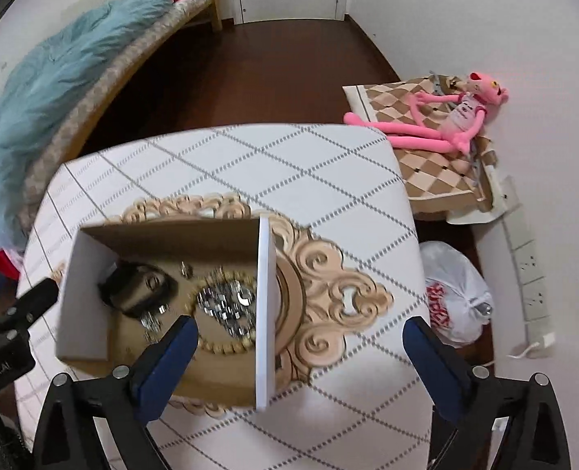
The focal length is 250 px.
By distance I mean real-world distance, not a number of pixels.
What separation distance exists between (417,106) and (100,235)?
78.7cm

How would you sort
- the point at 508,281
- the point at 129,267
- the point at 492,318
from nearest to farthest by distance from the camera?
1. the point at 129,267
2. the point at 508,281
3. the point at 492,318

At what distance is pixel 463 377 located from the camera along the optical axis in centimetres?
5.8

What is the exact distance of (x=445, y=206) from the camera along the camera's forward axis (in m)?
0.50

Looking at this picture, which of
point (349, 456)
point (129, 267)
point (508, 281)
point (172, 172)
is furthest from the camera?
point (508, 281)

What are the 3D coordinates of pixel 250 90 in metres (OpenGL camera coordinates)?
(-0.191, 0.688, -1.048)

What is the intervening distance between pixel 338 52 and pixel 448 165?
118.9 cm

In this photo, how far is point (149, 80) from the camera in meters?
1.20

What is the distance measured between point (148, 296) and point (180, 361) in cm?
13.6

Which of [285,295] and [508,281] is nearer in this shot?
[285,295]

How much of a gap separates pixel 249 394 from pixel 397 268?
0.543 feet

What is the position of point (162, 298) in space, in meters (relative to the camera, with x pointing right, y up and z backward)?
(-0.117, -0.057, -0.204)

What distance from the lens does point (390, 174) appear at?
0.26 m

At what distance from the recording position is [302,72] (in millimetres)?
1116

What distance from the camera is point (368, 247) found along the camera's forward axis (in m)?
0.22

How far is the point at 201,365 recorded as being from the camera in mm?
183

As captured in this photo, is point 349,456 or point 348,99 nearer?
point 349,456

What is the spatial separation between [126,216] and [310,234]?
0.21 m

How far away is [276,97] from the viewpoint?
1017 millimetres

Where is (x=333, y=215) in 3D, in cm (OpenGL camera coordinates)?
(4.2, 1.9, -23.9)

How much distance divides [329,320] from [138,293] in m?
0.18

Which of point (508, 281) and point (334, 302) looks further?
point (508, 281)

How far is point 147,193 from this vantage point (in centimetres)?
26.2
